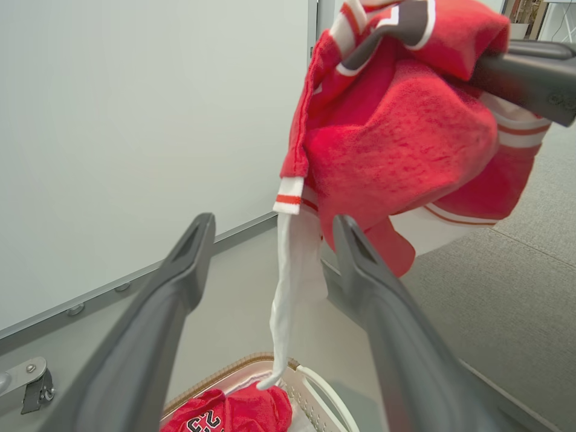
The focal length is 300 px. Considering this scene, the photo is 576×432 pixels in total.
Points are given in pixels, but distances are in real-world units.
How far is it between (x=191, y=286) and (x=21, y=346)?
789 mm

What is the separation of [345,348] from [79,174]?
61.0cm

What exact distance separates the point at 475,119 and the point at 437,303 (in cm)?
41.4

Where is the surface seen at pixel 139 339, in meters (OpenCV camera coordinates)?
(-0.031, 0.026, 0.060)

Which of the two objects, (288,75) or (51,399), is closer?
(51,399)

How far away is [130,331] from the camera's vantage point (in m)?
0.061

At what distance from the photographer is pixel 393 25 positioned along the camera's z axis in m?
0.113

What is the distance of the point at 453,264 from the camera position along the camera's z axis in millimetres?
425

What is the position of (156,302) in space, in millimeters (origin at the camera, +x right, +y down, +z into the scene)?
(-31, 21, 69)

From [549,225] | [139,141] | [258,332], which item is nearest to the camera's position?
[549,225]

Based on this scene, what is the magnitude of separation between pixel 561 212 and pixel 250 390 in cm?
47.2

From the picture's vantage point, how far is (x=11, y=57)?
36.5 centimetres

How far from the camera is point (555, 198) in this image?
404 millimetres

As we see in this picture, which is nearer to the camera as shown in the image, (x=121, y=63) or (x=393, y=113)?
(x=393, y=113)

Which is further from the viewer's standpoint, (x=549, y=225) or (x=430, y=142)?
(x=549, y=225)

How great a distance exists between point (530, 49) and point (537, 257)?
33.0 cm

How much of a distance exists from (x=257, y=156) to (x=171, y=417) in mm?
568

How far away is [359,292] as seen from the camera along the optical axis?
0.086 metres

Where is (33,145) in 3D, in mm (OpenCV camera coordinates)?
(-411, -113, 431)

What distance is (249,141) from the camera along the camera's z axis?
2.326ft

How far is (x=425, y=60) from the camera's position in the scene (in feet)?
0.397

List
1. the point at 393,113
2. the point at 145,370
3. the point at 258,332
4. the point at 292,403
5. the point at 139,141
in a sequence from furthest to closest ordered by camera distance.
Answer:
the point at 258,332 > the point at 139,141 > the point at 292,403 > the point at 393,113 > the point at 145,370

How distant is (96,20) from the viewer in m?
0.412
